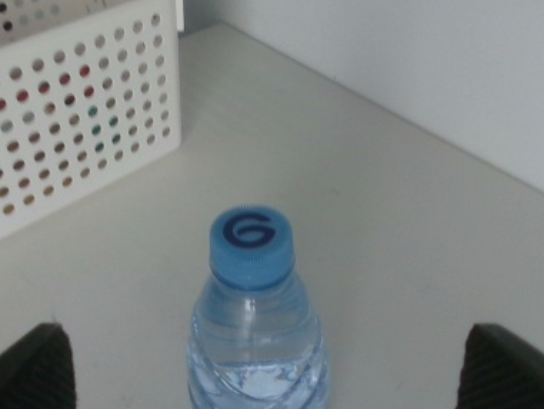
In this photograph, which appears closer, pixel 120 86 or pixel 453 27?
pixel 120 86

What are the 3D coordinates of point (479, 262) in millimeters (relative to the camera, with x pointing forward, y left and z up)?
(463, -144, -40)

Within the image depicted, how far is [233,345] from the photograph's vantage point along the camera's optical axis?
24.4 cm

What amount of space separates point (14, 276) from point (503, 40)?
0.391 m

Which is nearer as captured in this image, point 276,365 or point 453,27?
point 276,365

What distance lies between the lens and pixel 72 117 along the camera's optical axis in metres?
0.446

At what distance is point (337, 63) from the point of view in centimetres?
63.4

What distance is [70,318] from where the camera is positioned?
0.423 metres

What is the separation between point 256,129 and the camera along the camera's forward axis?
0.597 meters

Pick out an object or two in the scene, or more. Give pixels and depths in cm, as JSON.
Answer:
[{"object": "bottle", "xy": [256, 331], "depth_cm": 23.7}]

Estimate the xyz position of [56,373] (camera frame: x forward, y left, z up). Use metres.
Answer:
(0.107, 0.036, -0.028)

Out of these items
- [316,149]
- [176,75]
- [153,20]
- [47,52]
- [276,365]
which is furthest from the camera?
[316,149]

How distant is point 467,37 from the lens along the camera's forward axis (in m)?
0.505

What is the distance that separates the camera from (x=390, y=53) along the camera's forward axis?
573 millimetres

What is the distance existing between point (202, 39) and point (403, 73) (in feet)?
0.892

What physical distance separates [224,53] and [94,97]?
296 mm

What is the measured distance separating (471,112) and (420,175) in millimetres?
65

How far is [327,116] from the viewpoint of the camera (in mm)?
613
